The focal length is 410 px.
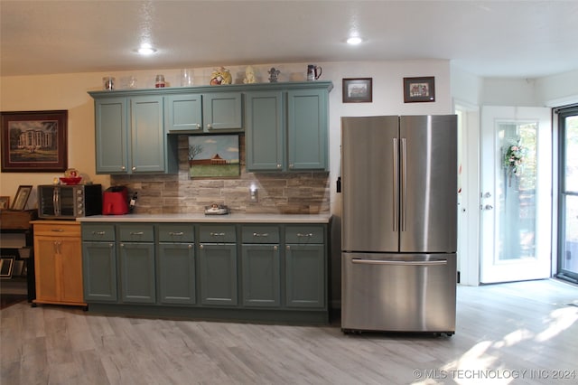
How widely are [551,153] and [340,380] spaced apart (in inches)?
161

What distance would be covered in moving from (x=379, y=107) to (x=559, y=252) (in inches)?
121

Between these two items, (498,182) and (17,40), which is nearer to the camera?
(17,40)

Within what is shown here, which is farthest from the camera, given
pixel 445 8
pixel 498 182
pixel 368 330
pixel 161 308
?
pixel 498 182

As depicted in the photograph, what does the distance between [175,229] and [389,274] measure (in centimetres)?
200

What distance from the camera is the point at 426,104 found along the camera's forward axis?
4.10m

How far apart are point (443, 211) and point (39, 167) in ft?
14.3

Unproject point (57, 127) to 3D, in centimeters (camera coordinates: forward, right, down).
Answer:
(461, -263, -73)

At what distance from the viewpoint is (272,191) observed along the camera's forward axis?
168 inches

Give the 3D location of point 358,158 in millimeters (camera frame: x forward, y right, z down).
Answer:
(3326, 573, -277)

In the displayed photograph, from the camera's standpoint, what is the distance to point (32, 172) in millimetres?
4688

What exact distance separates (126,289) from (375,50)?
3293 millimetres

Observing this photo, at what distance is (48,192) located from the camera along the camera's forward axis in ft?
13.8

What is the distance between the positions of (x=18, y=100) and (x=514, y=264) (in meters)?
6.16

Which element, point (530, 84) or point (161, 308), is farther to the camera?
point (530, 84)

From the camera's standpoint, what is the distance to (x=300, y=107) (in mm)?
3912

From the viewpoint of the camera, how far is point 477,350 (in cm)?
310

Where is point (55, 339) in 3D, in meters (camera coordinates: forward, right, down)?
(3.44, -1.98, 1.24)

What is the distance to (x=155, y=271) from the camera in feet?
12.8

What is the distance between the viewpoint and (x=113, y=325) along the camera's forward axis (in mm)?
3748

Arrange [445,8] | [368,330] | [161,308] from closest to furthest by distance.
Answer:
[445,8] < [368,330] < [161,308]

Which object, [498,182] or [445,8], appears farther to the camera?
[498,182]

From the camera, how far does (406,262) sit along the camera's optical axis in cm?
329
